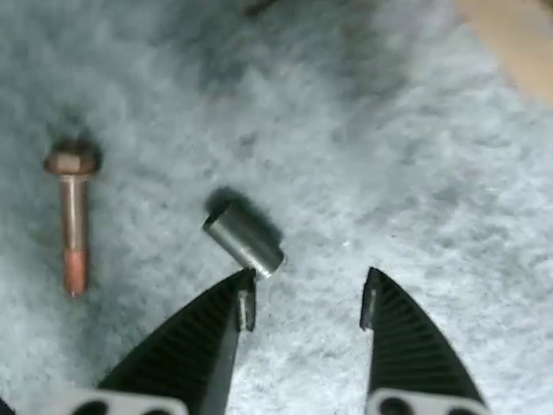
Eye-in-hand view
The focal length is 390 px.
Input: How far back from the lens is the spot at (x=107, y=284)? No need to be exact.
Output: 187 mm
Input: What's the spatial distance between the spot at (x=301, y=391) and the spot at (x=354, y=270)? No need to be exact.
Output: 79 mm
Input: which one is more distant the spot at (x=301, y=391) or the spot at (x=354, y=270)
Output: the spot at (x=301, y=391)
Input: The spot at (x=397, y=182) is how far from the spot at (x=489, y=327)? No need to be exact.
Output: 89 mm
